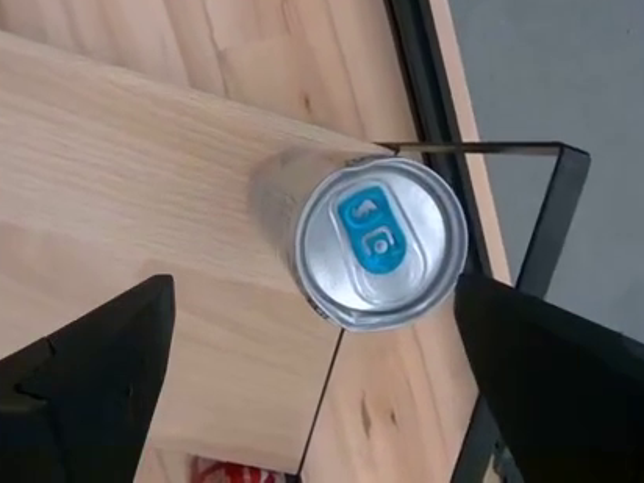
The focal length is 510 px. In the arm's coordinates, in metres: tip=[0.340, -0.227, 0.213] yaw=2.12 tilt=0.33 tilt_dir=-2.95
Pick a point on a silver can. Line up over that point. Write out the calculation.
Silver can: at (379, 239)
Where the gripper would land: (292, 261)
Offset right in the image ≈ 0.025 m
Offset up in the image ≈ 0.007 m
Image right, in the arm's axes = (cos(yaw), sin(yaw)) = (cos(2.12), sin(2.12)) = (-0.522, 0.853)
Image up, in the arm's axes = (-sin(yaw), cos(yaw)) = (-0.853, -0.522)
Move = offset right × image right + offset up × image up = 0.025 × (-0.522, 0.853) + 0.007 × (-0.853, -0.522) = (-0.019, 0.018) m
Target = tip + move = (0.340, -0.227) + (-0.019, 0.018) = (0.321, -0.209) m
Length of the move = √((-0.019)² + 0.018²) = 0.026 m
Lined up already (within 0.02 m)? 0.026 ≥ 0.02, so no
